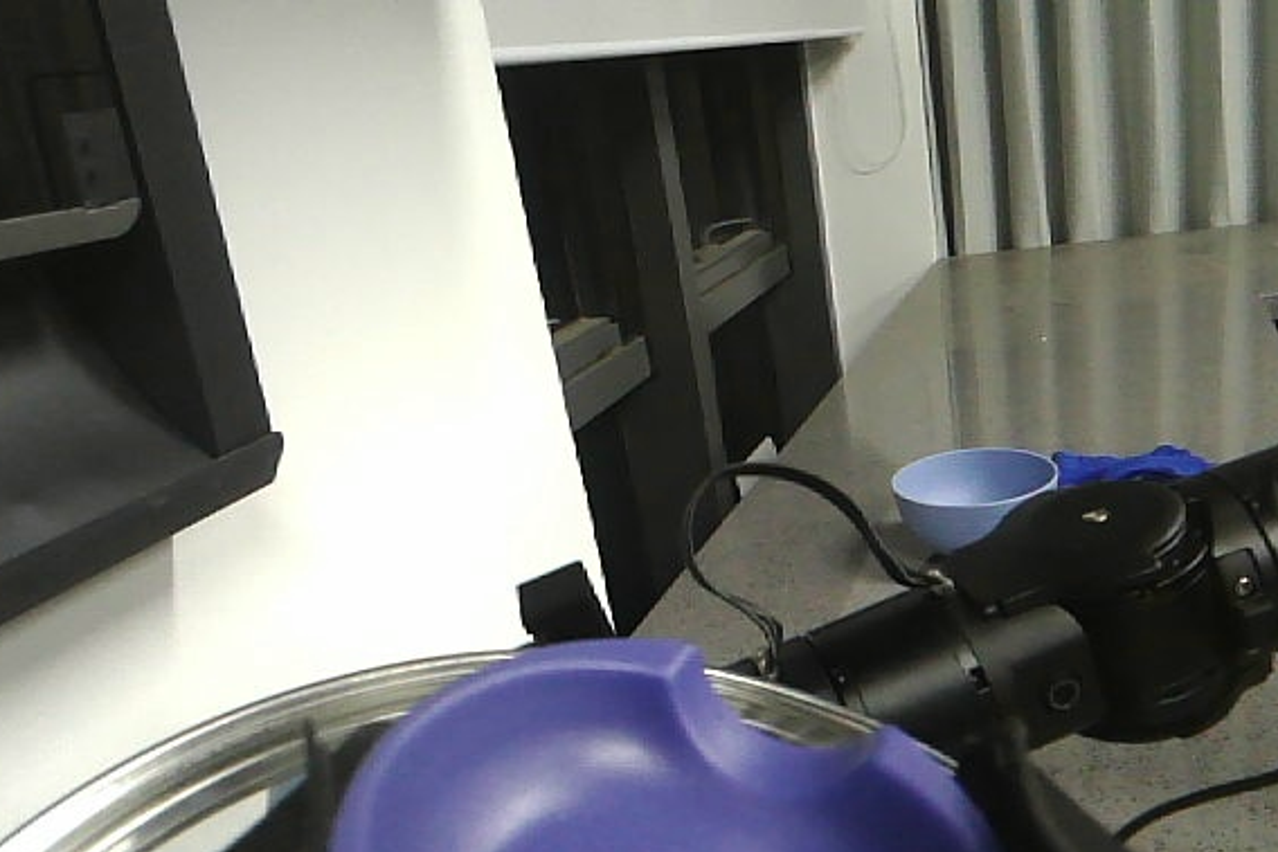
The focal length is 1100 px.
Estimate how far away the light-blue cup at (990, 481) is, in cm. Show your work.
Real size: about 14.8 cm
Endpoints: (902, 519), (1047, 457)
Apparent size = sqrt((1047 - 902)^2 + (519 - 457)^2) = 158 px
Depth = focal length * real size / apparent size = 1100 * 14.8 / 158 = 103.0 cm
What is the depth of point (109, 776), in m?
0.16
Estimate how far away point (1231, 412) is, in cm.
126.9
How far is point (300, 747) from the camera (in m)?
0.18
